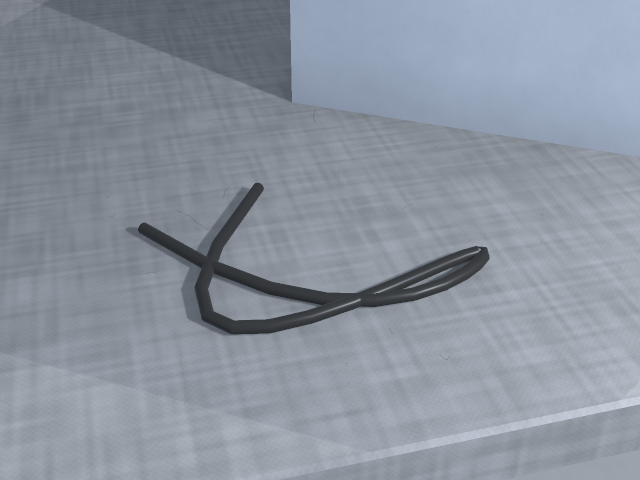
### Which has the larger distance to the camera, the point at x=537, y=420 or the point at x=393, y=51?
The point at x=393, y=51

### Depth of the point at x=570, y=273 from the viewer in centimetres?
Roughly 37.6 cm

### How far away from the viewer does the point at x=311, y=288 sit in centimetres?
Roughly 36.7 cm

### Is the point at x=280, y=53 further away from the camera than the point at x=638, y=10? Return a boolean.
True

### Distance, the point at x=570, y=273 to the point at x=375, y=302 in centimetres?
Roughly 9.1 cm

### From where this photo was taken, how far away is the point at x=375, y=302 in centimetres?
Roughly 35.3 cm

